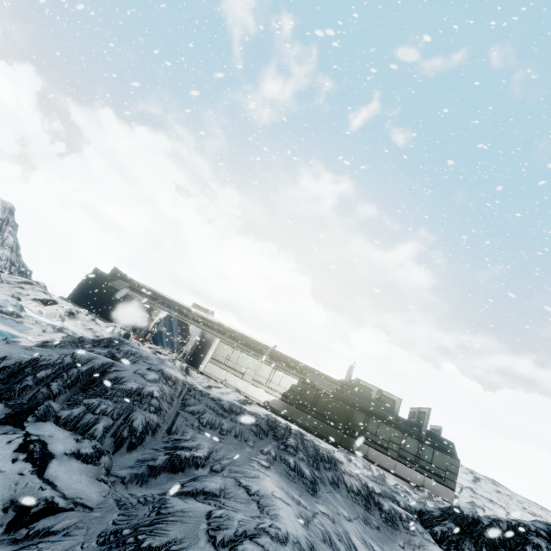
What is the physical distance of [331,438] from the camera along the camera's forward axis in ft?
60.8

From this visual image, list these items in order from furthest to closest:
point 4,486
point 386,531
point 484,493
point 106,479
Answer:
point 484,493 > point 386,531 > point 106,479 > point 4,486

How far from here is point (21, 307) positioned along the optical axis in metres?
13.4

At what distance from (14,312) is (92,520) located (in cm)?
1115

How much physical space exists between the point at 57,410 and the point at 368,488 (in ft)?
20.5

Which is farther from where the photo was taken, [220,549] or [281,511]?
[281,511]

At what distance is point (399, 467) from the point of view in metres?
17.6

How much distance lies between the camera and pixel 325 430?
61.5 feet

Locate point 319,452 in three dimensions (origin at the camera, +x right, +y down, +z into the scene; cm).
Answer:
(98, 392, 611)

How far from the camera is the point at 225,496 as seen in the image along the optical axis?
11.2 ft

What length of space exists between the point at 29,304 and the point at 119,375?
16158mm

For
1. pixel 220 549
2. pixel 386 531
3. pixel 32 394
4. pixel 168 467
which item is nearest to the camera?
pixel 220 549

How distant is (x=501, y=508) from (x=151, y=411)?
34.5 metres

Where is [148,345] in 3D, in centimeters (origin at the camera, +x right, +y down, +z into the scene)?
(-982, 542, 2130)

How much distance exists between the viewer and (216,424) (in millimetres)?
5156

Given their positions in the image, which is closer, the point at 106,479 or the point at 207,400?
the point at 106,479

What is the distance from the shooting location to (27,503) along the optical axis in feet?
8.11

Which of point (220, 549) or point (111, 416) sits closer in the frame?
point (220, 549)

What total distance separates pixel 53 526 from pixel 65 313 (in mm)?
19113

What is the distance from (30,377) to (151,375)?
180cm

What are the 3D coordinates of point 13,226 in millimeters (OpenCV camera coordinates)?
(-21440, -3978, 22531)

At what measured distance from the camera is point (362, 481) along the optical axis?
20.4 ft

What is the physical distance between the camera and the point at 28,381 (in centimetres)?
411
